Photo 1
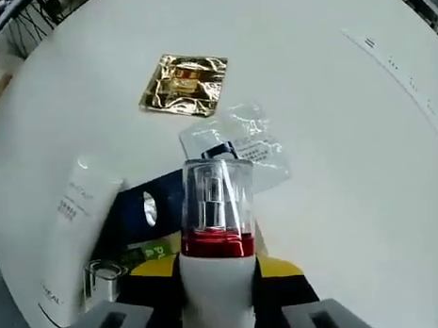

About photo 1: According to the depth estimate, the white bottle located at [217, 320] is 7.9 cm from the camera.
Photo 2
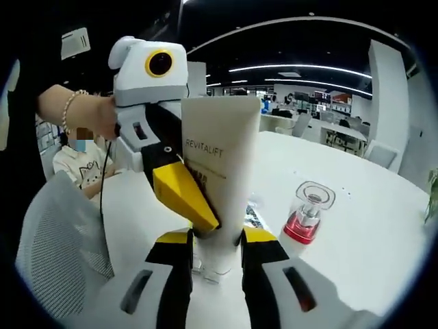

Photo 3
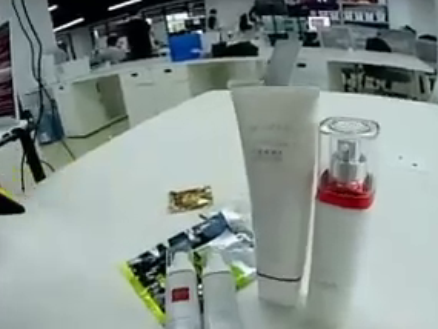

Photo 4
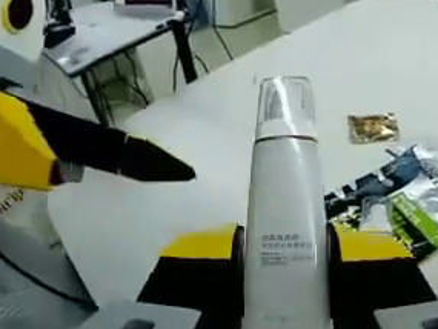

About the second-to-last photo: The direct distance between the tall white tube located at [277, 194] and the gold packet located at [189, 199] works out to 26.0 cm.
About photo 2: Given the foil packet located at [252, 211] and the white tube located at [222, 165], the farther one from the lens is the foil packet.
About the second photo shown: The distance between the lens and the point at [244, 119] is 5.9 cm.
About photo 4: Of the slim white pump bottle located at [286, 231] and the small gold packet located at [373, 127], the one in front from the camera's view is the slim white pump bottle.
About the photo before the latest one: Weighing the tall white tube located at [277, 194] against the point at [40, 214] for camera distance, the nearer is the tall white tube located at [277, 194].
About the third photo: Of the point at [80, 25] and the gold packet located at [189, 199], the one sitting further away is the point at [80, 25].
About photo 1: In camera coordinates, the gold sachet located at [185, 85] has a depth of 15.9 cm.
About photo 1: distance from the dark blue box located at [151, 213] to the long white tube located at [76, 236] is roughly 6.3 cm
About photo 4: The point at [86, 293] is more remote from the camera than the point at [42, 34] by 11.2 cm.
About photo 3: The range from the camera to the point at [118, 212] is 46.8 cm.
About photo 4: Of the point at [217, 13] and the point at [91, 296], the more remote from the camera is the point at [217, 13].
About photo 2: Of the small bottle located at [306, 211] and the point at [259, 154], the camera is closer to the small bottle located at [306, 211].
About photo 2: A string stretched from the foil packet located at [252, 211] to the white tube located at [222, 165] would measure 28.4 cm.
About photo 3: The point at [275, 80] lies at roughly 217.3 cm from the camera.
